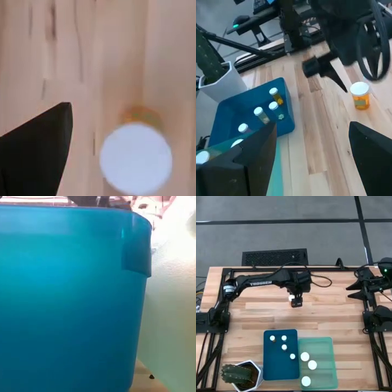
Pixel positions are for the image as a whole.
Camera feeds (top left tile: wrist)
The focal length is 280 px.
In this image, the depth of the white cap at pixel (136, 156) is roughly 16.6 cm.
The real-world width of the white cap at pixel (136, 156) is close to 4.3 cm.
